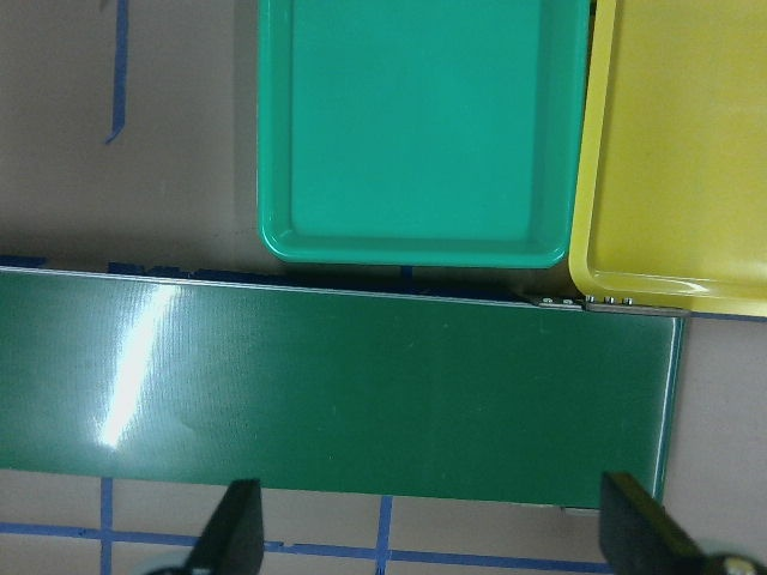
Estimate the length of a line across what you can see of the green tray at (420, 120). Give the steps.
True size ≈ 24.9 cm
Edge pixels: (259, 131), (579, 134)
Size in the image = √((579 - 259)² + (134 - 131)²) = 320 px
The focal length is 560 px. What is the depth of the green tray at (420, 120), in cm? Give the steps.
Distance from the camera = focal length × true size / size in the image = 560 × 24.9 / 320 = 43.6 cm
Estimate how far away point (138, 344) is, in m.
0.41
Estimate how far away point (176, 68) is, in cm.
45.0
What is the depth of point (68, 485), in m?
0.49
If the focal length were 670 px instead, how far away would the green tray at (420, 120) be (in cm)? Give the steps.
Distance from the camera = focal length × true size / size in the image = 670 × 24.9 / 320 = 52.1 cm
